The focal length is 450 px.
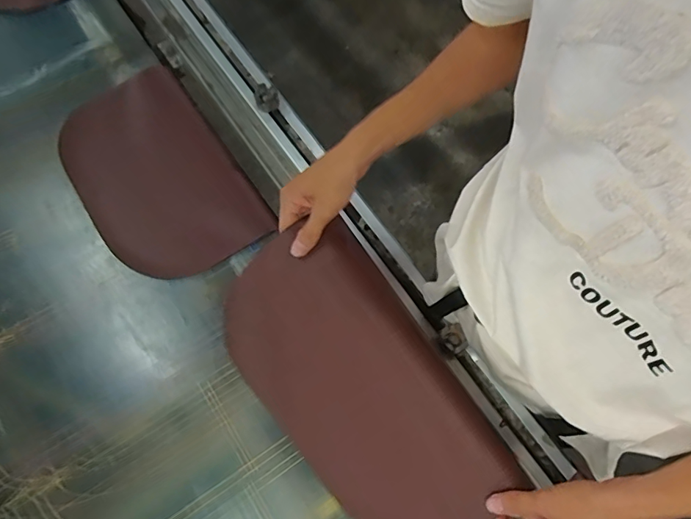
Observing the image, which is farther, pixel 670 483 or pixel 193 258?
pixel 193 258

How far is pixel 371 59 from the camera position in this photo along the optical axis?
2.054 metres

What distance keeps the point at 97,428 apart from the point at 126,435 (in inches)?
1.48

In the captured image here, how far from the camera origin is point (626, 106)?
241mm

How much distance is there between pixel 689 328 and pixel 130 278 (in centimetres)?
65.6

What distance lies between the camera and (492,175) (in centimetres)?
44.6

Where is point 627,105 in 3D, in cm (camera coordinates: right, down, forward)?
(15.3, -8.3, 24.0)

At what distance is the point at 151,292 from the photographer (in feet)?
2.145

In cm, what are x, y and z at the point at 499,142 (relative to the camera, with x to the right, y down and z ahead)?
(58.8, -43.8, 170.9)

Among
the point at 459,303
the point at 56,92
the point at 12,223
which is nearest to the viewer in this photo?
the point at 459,303

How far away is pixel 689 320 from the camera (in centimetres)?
26.5

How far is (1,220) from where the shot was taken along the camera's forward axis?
2.337 ft

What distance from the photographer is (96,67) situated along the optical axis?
2.747 feet

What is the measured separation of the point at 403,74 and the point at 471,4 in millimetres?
1808

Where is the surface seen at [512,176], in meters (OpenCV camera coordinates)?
(0.148, -0.073, 0.396)

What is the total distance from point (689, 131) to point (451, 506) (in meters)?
0.439

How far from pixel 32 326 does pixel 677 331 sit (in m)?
0.735

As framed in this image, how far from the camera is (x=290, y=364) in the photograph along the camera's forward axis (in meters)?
0.578

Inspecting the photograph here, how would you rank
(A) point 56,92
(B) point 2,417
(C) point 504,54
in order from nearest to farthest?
(C) point 504,54 → (B) point 2,417 → (A) point 56,92

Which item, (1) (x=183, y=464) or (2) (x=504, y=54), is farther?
(1) (x=183, y=464)

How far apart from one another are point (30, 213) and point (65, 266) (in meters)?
0.114

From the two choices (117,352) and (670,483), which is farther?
(117,352)

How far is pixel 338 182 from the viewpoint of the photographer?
0.493 metres
